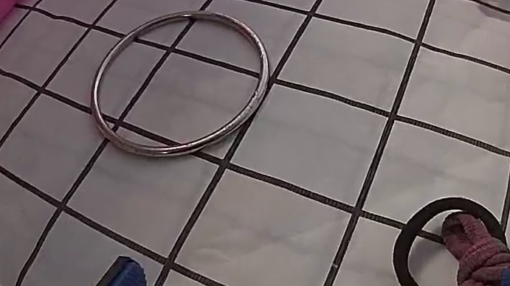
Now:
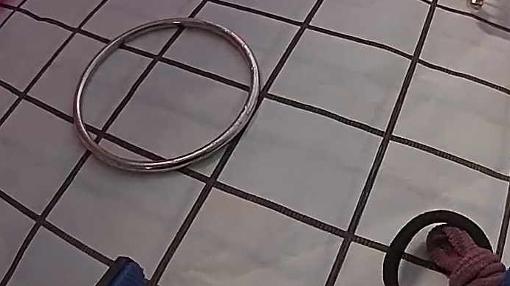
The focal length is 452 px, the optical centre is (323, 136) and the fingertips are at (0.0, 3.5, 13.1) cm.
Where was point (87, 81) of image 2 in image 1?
[103, 74]
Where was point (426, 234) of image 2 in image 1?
[441, 221]
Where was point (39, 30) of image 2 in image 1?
[55, 28]
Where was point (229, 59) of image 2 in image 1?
[239, 48]
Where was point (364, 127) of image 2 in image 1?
[370, 109]
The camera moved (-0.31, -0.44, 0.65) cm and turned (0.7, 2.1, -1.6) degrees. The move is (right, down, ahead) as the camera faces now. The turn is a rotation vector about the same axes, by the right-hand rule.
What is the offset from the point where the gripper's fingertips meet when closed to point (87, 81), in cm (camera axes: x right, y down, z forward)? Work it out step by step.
In image 1: (103, 74)
Lens distortion: too large to triangulate
Depth by eye ≈ 15.8 cm
Right of the camera ≈ -9.2 cm
Down from the camera ≈ -2.1 cm
From the fingertips = (right, down, depth) - fingertips = (-9.2, -2.1, 15.8) - (0.0, 3.5, 13.1) = (-9.2, -5.6, 2.7) cm
Would closing now pinch that exact spot? no
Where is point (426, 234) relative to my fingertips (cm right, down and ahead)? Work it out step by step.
In image 1: (441, 221)
Lens distortion: small
Without the rotation = (441, 221) rotated by (-0.7, -2.1, 1.6) degrees = (421, 229)
Shift in x = 421 - 426 = -5 px, too small to triangulate
Depth by eye ≈ 13.4 cm
Right of the camera ≈ 3.2 cm
Down from the camera ≈ 3.0 cm
From the fingertips = (right, down, depth) - fingertips = (3.2, 3.0, 13.4) - (0.0, 3.5, 13.1) = (3.2, -0.5, 0.3) cm
Would closing now pinch that exact spot? maybe
